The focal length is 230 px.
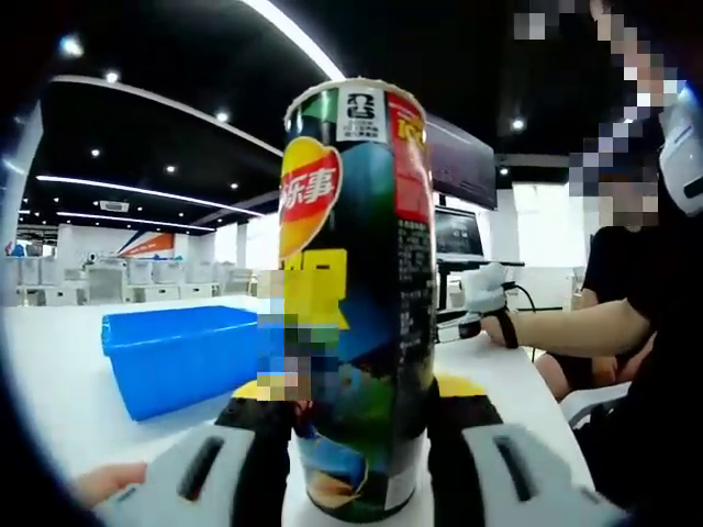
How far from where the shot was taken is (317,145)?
0.070 metres

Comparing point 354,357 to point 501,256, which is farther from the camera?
point 501,256

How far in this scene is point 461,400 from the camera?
74mm

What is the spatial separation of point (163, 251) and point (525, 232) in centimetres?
889.3

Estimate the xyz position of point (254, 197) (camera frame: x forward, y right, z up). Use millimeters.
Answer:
(4981, -2547, 1710)

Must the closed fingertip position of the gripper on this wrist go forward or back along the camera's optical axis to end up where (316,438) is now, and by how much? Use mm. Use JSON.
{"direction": "back", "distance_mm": 57}

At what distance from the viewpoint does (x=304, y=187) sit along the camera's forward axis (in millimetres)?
71

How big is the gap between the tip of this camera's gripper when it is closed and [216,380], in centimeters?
18.1

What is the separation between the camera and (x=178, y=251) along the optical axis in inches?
204.17

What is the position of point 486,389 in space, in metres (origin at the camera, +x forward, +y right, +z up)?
(0.203, 0.139, -0.134)

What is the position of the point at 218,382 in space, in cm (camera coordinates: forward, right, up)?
(19.4, -15.4, -12.4)

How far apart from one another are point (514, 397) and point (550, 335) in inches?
6.60

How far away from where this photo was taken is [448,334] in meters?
0.320

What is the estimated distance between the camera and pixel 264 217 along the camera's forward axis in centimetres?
538.1

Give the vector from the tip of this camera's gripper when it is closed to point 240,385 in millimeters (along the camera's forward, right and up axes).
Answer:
(96, -139, -88)

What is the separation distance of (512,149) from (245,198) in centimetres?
570.6

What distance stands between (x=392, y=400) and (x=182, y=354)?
0.672 ft

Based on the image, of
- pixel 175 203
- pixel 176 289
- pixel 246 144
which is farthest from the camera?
pixel 175 203

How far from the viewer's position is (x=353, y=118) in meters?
0.069

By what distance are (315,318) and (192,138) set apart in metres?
3.934

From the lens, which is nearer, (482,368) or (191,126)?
(482,368)

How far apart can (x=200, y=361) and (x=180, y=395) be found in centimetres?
4.5

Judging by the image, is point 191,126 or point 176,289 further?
point 191,126

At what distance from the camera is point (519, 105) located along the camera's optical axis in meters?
1.857

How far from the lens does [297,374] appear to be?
0.070 meters

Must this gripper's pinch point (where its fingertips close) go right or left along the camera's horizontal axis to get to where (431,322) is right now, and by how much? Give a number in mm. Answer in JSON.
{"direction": "right", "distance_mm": 27}

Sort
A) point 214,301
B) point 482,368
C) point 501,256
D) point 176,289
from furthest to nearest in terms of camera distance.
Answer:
point 501,256 > point 176,289 > point 214,301 > point 482,368
